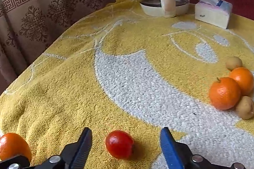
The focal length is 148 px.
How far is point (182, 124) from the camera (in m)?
0.153
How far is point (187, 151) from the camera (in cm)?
8.6
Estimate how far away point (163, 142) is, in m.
0.112
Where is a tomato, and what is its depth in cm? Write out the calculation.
Location: (119, 144)
Edges: (104, 141), (133, 147)
Apparent size = sqrt((133 - 104)**2 + (147 - 141)**2) = 30 px
Actual size ~ 2.8 cm
Depth = focal length * actual size / apparent size = 148 * 2.8 / 30 = 13.8 cm
